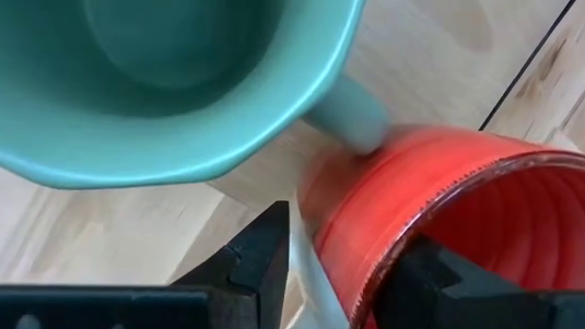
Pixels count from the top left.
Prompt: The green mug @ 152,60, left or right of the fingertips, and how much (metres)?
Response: left 0.073 m

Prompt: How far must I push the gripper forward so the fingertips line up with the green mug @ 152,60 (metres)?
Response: 0.062 m

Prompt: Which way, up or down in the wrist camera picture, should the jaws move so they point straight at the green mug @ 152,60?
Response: up

